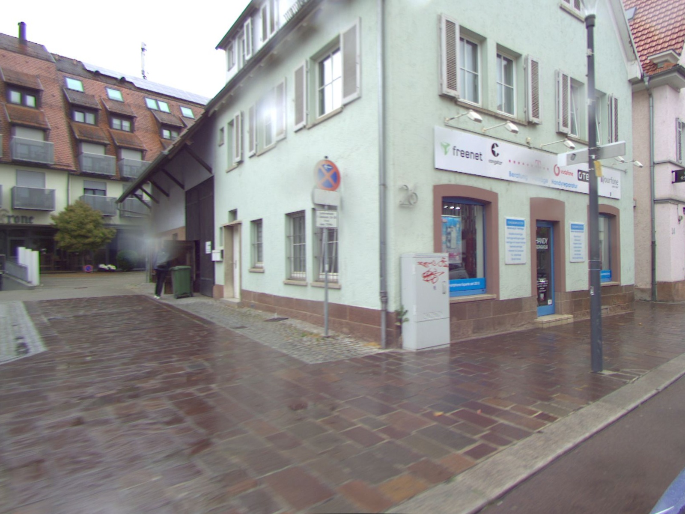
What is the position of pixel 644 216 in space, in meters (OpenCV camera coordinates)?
(10.46, -1.33, 14.21)

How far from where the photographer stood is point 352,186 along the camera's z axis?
25.0ft

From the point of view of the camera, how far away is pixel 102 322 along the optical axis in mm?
10040

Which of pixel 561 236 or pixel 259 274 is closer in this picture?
pixel 561 236

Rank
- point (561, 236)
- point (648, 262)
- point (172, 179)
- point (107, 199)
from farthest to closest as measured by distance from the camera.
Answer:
point (107, 199) → point (172, 179) → point (648, 262) → point (561, 236)

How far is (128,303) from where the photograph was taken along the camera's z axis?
45.0ft

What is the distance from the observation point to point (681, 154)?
45.9 ft

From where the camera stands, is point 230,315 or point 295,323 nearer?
point 295,323

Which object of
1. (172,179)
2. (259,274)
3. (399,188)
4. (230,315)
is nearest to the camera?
(399,188)

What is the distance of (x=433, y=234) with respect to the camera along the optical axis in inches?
280

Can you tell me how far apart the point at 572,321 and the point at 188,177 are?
14359 mm

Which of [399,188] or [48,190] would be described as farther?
[48,190]

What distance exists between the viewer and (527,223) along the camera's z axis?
858 centimetres

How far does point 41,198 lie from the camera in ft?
88.7

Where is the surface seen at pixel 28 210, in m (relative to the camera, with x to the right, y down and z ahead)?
(-19.58, -2.76, 27.46)

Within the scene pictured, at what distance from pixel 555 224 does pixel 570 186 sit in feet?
2.94

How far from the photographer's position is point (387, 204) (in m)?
6.76

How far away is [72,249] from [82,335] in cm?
2304

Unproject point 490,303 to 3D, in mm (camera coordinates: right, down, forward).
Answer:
(2801, 852, 7907)

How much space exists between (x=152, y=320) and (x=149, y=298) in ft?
17.8

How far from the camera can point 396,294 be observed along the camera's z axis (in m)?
6.66

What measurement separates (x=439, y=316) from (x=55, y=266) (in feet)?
103

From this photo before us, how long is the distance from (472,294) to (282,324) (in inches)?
152
